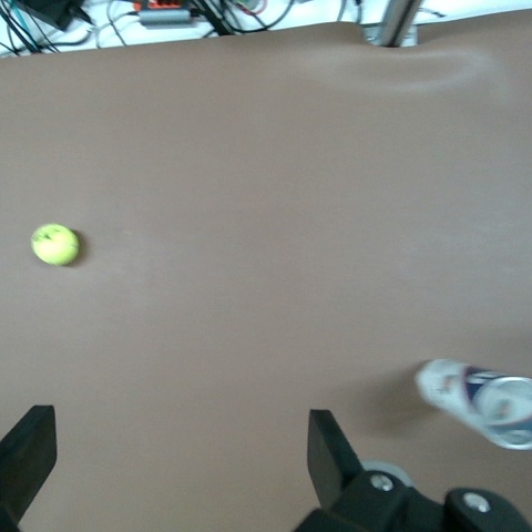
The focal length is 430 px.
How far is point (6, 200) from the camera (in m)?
0.802
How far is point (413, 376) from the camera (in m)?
0.670
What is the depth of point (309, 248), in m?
0.711
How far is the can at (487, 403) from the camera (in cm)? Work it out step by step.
Real size ≈ 7.2 cm
Endpoints: (480, 432), (495, 371)
Size in the image = sqrt((495 - 480)^2 + (432 - 371)^2) = 63 px
Depth = focal length * real size / size in the image = 430 * 7.2 / 63 = 49.1 cm
